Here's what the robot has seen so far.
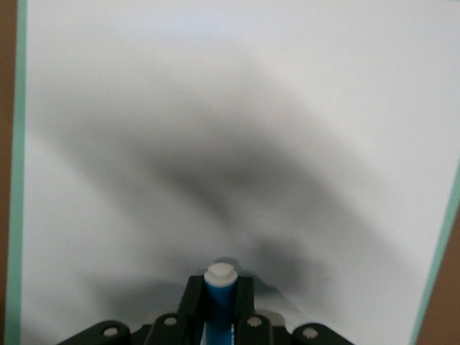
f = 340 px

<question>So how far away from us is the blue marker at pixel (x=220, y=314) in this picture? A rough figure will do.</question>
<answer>About 15 cm.</answer>
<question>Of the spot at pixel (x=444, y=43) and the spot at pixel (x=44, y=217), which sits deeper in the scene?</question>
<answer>The spot at pixel (x=44, y=217) is the more distant one.</answer>
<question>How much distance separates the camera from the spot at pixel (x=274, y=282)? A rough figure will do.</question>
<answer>Close to 17 cm.</answer>
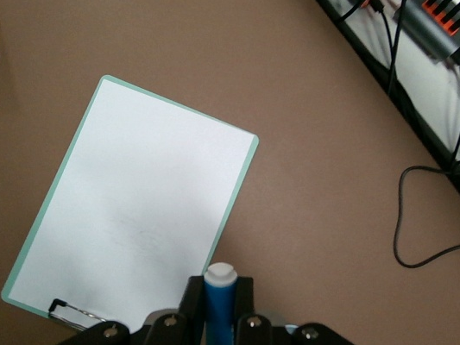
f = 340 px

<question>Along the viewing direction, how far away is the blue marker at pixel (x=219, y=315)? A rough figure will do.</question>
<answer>15 cm from the camera.</answer>
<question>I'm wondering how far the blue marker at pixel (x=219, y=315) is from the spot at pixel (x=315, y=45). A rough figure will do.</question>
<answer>Just about 40 cm.</answer>
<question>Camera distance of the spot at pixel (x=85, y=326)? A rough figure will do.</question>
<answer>41 cm.</answer>
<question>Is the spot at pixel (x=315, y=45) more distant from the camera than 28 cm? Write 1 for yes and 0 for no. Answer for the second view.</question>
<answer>1</answer>
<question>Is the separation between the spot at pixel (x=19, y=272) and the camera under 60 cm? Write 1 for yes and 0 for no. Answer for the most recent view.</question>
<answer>1</answer>
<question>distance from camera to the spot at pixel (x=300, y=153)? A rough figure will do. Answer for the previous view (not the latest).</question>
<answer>That's 16 cm.</answer>
